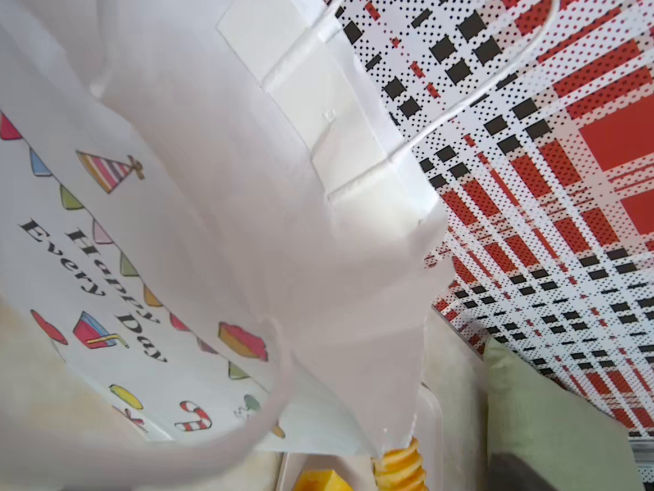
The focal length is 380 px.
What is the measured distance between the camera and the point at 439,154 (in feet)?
1.71

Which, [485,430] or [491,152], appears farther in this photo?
[485,430]

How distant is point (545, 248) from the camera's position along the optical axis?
0.58m

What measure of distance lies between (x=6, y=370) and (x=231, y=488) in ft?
0.69

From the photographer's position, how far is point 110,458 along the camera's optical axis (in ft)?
0.94

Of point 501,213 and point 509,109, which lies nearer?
point 509,109

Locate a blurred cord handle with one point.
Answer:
[255, 434]

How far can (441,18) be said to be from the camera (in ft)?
1.34

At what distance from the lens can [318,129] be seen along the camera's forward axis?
0.732ft

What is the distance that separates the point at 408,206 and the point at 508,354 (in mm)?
531

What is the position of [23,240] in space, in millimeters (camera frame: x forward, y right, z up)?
(166, -140, 2)

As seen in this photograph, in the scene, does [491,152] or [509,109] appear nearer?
[509,109]

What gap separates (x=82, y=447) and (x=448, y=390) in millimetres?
535

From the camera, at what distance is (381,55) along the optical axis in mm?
451

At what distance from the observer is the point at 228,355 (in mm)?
143

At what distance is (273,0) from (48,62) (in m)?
0.13

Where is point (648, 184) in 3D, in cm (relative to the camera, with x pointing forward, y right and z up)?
(46.7, 37.4, 6.6)

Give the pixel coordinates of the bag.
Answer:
(227, 219)

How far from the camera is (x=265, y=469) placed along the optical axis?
374 mm
